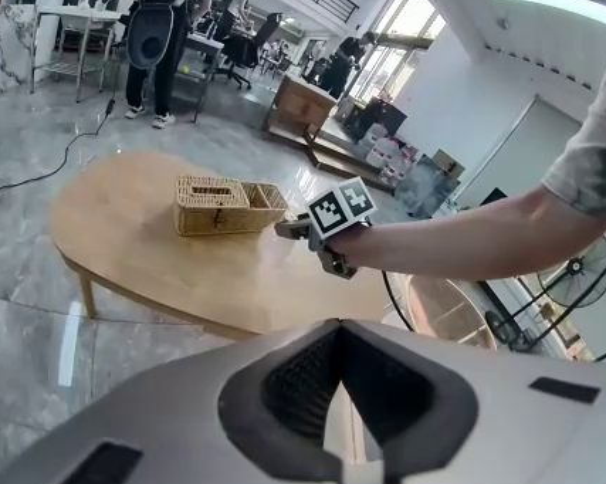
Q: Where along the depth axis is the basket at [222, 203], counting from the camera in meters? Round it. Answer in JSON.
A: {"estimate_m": 0.5}
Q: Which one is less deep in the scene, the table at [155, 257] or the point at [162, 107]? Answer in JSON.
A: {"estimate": "table at [155, 257]"}
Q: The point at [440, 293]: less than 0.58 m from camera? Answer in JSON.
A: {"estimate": false}
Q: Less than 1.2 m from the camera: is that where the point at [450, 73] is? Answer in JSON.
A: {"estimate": false}
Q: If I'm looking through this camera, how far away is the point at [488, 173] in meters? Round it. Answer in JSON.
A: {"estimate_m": 2.4}
